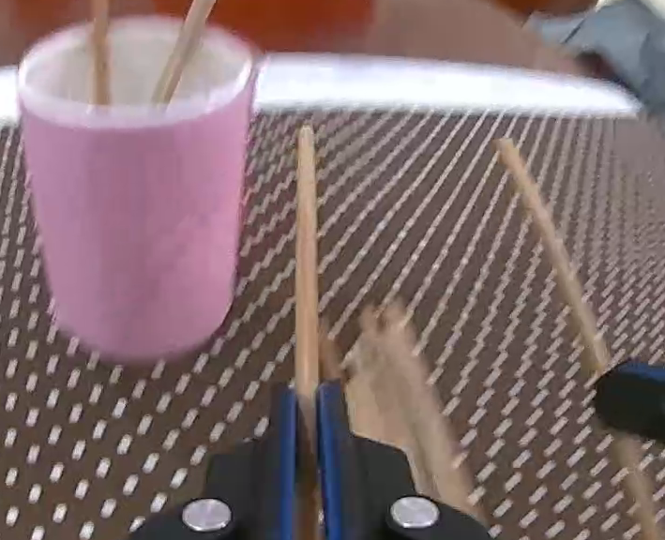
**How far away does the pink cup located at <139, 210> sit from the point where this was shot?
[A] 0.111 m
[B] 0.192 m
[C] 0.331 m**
B

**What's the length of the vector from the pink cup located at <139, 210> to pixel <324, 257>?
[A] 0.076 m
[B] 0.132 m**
B

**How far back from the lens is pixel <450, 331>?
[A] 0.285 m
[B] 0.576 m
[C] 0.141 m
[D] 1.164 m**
A

